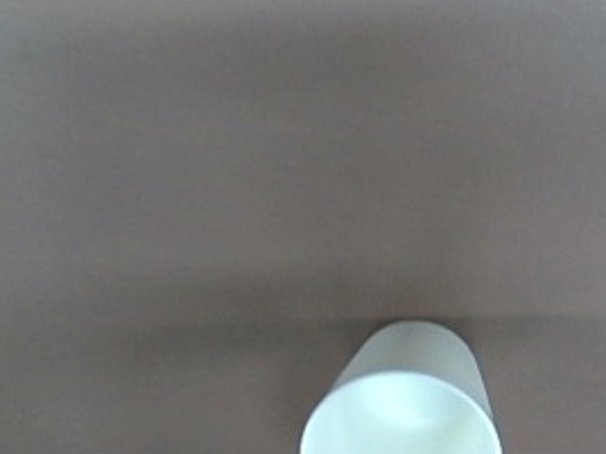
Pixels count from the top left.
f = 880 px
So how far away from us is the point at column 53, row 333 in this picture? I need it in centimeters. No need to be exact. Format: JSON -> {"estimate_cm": 42}
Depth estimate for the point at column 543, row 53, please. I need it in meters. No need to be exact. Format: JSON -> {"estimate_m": 0.35}
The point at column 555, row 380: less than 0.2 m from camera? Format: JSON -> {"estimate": false}
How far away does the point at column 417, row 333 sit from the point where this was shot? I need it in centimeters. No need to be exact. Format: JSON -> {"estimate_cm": 37}
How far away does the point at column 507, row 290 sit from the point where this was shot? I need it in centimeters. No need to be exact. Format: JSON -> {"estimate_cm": 37}
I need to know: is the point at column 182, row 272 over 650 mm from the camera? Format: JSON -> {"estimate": false}
